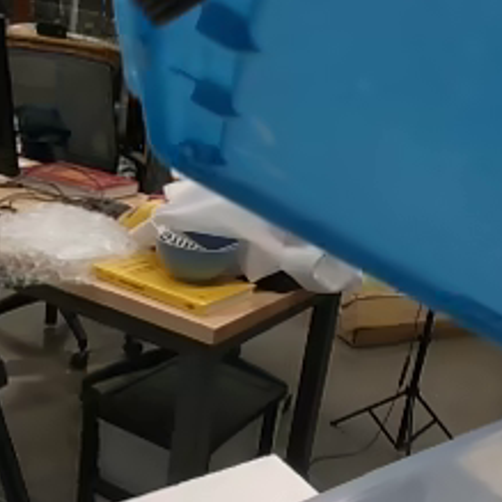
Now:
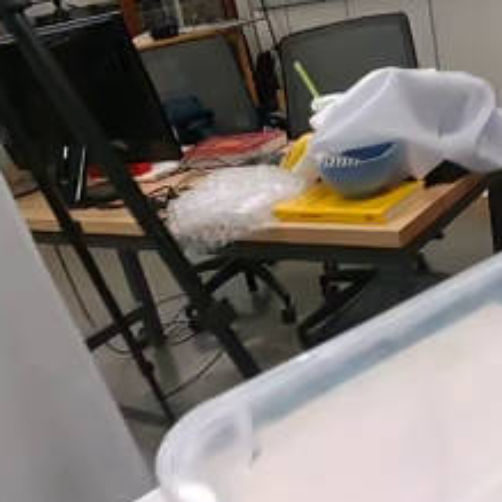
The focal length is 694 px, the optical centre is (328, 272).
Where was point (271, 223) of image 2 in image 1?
[86, 279]
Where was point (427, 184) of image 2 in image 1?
[257, 288]
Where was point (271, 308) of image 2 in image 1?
[63, 348]
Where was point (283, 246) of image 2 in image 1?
[91, 304]
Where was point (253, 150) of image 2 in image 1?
[97, 191]
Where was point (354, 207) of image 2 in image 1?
[178, 290]
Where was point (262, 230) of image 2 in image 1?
[74, 282]
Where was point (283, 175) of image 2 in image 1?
[117, 231]
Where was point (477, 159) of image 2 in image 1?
[311, 279]
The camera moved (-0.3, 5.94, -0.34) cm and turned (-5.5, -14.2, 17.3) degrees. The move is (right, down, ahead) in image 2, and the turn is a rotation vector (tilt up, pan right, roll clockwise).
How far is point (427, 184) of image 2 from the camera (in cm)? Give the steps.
In image 1: (257, 288)
Lens distortion: small
Corrected for the turn = (257, 288) rotated by (5.5, 14.2, -17.3) degrees = (425, 216)
Shift in y = 216 − 184 = 32 px
Pixels from centre = 216 − 272 = -56 px
Depth = (focal length × move down − pixels from centre × move ahead) / shift = (694 × 5.94 − (-56) × (-0.34)) / 32 = (4122.36 − 19.04) / 32 = 4103.32 / 32 = 128.2 cm
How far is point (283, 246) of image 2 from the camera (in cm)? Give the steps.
In image 1: (91, 304)
Lens distortion: small
Corrected for the turn = (91, 304) rotated by (5.5, 14.2, -17.3) degrees = (279, 278)
Shift in y = 278 − 246 = 32 px
Pixels from centre = 278 − 272 = 6 px
Depth = (focal length × move down − pixels from centre × move ahead) / shift = (694 × 5.94 − 6 × (-0.34)) / 32 = (4122.36 − (-2.04)) / 32 = 4124.4 / 32 = 128.9 cm
